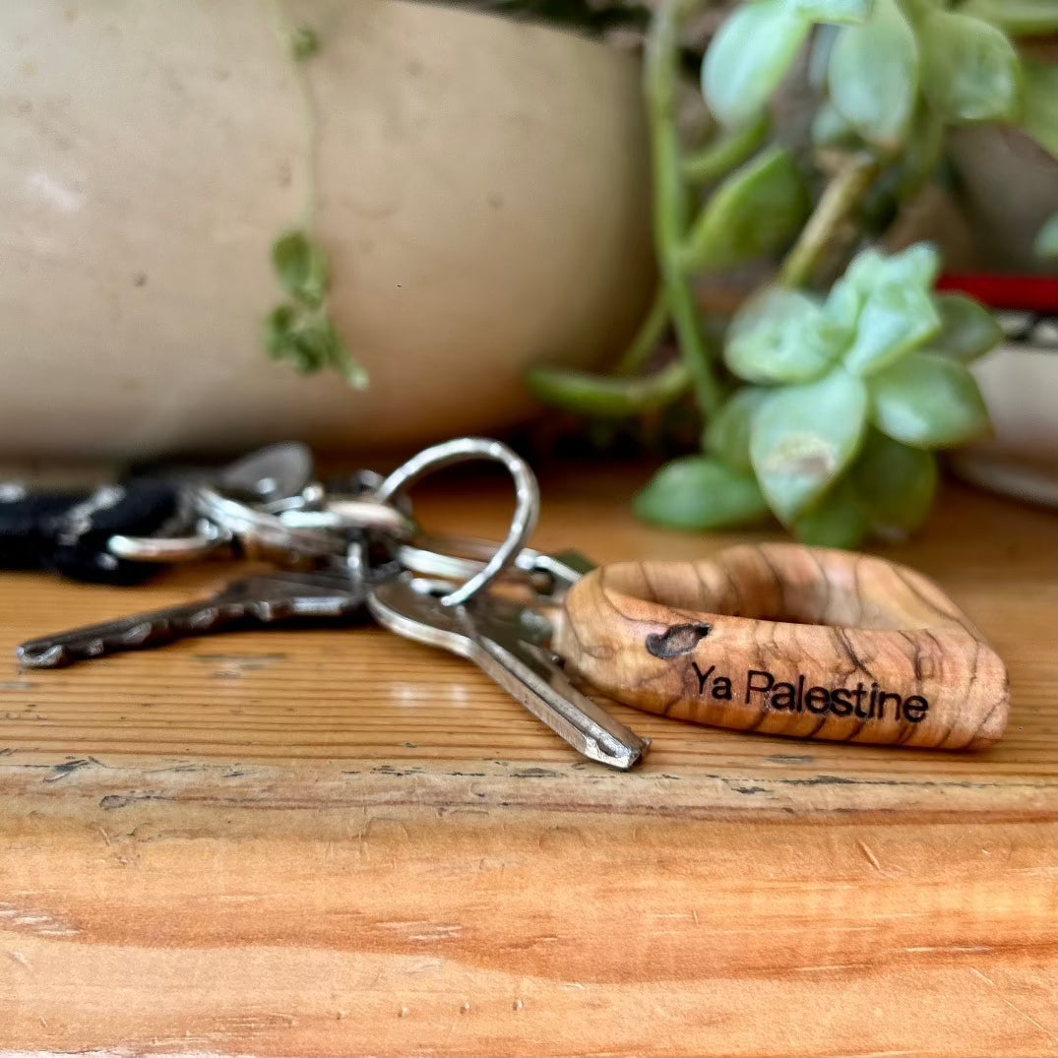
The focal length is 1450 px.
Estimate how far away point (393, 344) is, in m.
0.223
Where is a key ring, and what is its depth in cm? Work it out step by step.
Position in the image: (521, 501)
Edges: (436, 446), (514, 560)
Apparent size = sqrt((514 - 436)^2 + (560 - 446)^2) = 138 px
Actual size ≈ 1.7 cm
Distance from the camera = focal length * actual size / apparent size = 1450 * 1.7 / 138 = 17.9 cm
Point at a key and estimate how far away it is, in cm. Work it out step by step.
Position in the image: (203, 616)
Edges: (16, 653), (362, 584)
Apparent size = sqrt((362 - 16)^2 + (653 - 584)^2) = 353 px
Actual size ≈ 4.2 cm
Distance from the camera = focal length * actual size / apparent size = 1450 * 4.2 / 353 = 17.3 cm
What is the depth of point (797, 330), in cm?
18.7
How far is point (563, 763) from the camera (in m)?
0.143
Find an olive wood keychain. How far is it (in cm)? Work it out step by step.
Position in the image: (787, 649)
Edges: (559, 617), (1006, 680)
Apparent size = sqrt((1006 - 559)^2 + (680 - 617)^2) = 451 px
Actual size ≈ 4.6 cm
Distance from the camera = focal length * actual size / apparent size = 1450 * 4.6 / 451 = 14.8 cm
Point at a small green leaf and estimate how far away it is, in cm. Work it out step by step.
Position in the image: (807, 440)
Edges: (770, 503), (846, 374)
Apparent size = sqrt((846 - 770)^2 + (503 - 374)^2) = 150 px
Actual size ≈ 1.9 cm
Distance from the camera = focal length * actual size / apparent size = 1450 * 1.9 / 150 = 18.4 cm
